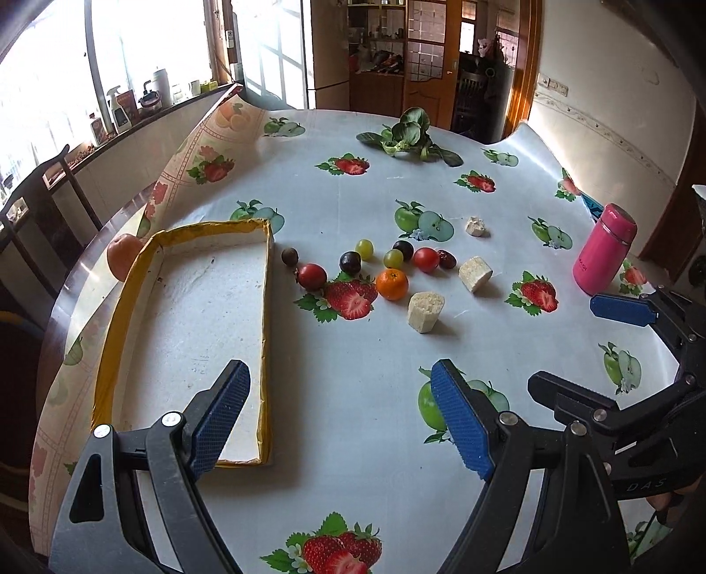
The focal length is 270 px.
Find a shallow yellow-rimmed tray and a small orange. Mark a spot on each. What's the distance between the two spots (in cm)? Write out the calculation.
Shallow yellow-rimmed tray: at (192, 303), depth ≈ 30.0 cm
Small orange: at (391, 284), depth ≈ 28.6 cm
Offset in the image plane ≈ 23.7 cm
Depth offset = 30.0 − 28.6 = 1.4 cm
Distance = √(offset in the image plane² + depth offset²) = √(23.7² + 1.4²) = 23.7 cm
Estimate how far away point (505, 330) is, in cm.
26.3
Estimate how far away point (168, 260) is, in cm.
34.4
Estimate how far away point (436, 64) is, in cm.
159.4
